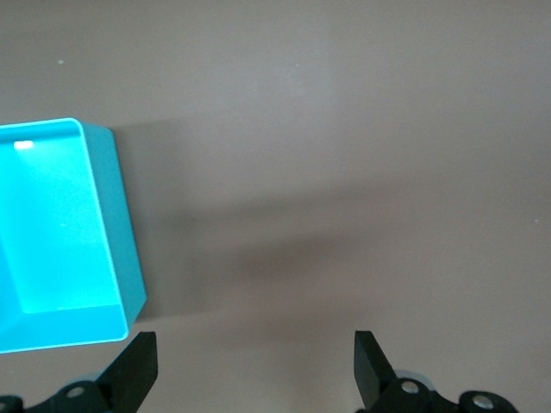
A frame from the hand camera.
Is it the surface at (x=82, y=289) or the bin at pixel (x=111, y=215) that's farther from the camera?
surface at (x=82, y=289)
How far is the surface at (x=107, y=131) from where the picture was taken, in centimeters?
50.5
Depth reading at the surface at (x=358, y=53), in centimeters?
50.1
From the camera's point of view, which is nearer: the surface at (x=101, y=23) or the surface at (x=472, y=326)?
surface at (x=101, y=23)
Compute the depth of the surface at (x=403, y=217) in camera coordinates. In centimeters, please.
55.5
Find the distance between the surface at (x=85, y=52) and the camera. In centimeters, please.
50.0
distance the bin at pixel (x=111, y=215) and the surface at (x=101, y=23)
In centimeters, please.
28.3
